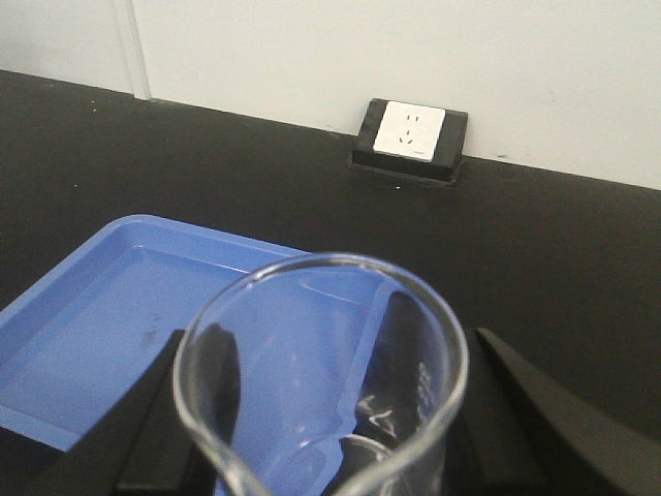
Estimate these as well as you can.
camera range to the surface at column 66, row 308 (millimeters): 501
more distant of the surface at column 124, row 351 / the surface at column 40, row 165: surface at column 40, row 165
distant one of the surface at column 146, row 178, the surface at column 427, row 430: surface at column 146, row 178
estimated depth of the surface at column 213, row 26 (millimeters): 816
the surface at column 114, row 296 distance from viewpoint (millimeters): 517
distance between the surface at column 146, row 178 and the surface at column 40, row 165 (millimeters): 161
